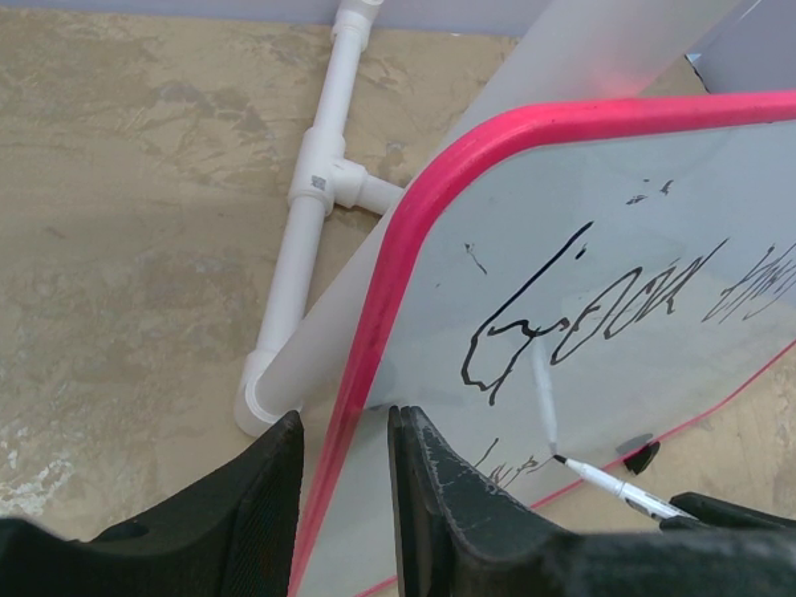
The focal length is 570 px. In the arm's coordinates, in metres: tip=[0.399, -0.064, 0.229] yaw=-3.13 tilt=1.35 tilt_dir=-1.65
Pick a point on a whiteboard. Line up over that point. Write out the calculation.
Whiteboard: pixel (660, 228)
Spot straight below the gripper: (355, 417)
Error right in the image ≈ 0.065 m
Error up in the image ≈ 0.043 m
Image right, in the arm's axes = (cos(yaw), sin(yaw)) = (cos(-3.13), sin(-3.13)) = (-1.000, -0.012)
Image up, in the arm's axes = (-sin(yaw), cos(yaw)) = (0.012, -1.000)
Move = error right × image right + error up × image up = 0.065 × (-1.000, -0.012) + 0.043 × (0.012, -1.000) = (-0.064, -0.044) m
New position = tip + move = (0.399, -0.064) + (-0.064, -0.044) = (0.335, -0.108) m
Distance to move = √((-0.064)² + (-0.044)²) = 0.078 m
Lined up before the move (within 0.02 m)? 0.078 ≥ 0.02, so no
